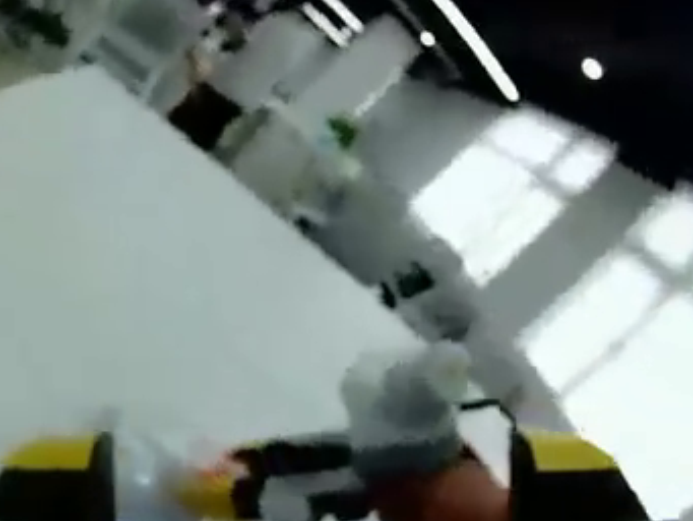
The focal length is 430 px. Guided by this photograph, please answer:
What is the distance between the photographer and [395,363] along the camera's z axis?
23.6 cm

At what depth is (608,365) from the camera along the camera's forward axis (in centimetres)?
228.5

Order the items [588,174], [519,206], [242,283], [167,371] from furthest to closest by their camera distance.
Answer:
[519,206] → [588,174] → [242,283] → [167,371]

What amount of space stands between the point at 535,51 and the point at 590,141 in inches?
40.84

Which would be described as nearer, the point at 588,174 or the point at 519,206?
the point at 588,174

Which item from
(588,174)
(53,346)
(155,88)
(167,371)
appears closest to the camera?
(53,346)

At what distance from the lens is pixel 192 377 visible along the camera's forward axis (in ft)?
1.330

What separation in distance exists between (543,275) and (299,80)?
3779 mm

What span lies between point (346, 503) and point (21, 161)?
0.478 meters

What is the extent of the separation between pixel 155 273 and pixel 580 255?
3.132 metres

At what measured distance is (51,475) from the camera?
66 millimetres

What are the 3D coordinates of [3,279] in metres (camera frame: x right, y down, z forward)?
(-0.284, 0.017, 0.276)

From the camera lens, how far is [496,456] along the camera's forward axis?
3.537 ft

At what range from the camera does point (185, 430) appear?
13.62 inches

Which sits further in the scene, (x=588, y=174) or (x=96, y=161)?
(x=588, y=174)

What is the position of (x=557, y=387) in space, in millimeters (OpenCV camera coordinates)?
(1371, 805, 2456)

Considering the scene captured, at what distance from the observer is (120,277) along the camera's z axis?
41.8 centimetres

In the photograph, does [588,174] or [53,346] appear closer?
[53,346]

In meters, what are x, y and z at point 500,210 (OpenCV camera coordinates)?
(1.409, -0.446, 3.739)

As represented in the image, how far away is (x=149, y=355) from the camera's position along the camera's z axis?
375mm

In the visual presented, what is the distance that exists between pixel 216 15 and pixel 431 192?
288.1 cm

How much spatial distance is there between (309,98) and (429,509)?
5.455 m

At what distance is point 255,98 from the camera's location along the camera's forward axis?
2526 millimetres
